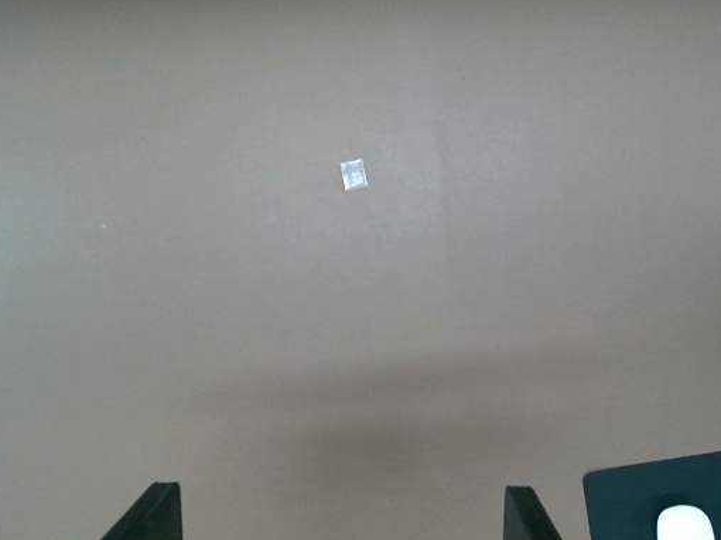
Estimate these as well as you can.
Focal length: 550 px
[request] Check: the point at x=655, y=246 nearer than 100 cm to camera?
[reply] yes
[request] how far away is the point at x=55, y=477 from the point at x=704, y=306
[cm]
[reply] 74.2 cm
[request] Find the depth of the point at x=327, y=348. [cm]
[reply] 59.6 cm
